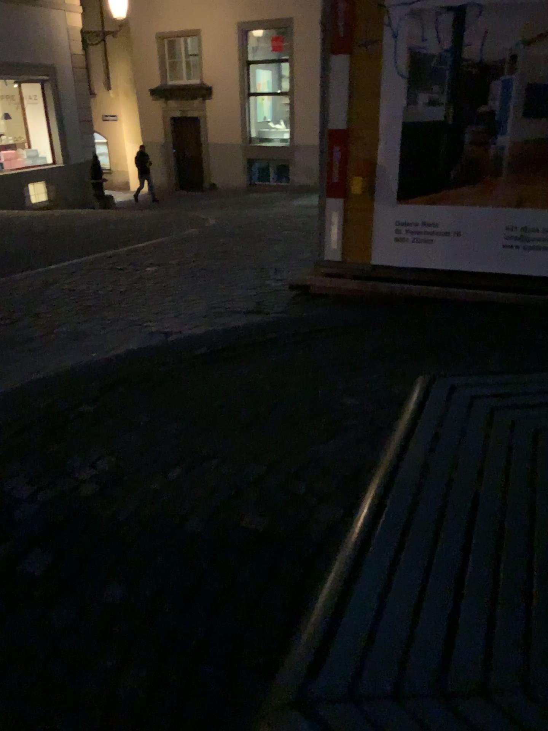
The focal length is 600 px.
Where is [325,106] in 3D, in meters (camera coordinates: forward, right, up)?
(4.54, 0.40, 1.91)

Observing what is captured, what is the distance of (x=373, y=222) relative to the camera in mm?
4684

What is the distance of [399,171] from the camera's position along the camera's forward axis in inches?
177

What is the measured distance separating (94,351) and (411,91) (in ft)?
9.46

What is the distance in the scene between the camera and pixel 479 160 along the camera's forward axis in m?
4.28

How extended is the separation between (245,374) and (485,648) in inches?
91.8

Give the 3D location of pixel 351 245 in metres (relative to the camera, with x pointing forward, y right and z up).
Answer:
(4.96, 0.65, 0.93)

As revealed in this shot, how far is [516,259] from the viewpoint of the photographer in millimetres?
4383

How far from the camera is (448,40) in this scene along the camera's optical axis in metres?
4.10

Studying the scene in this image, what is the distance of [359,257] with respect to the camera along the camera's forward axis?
4895mm

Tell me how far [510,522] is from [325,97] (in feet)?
12.7

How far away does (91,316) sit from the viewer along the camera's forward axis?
4.72 meters

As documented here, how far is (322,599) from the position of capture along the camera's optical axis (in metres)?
1.18

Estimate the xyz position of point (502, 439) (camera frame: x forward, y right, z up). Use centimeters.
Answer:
(178, 68, -25)

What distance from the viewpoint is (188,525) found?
205 centimetres

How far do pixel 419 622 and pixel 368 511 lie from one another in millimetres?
317

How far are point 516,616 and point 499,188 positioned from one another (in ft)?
12.2
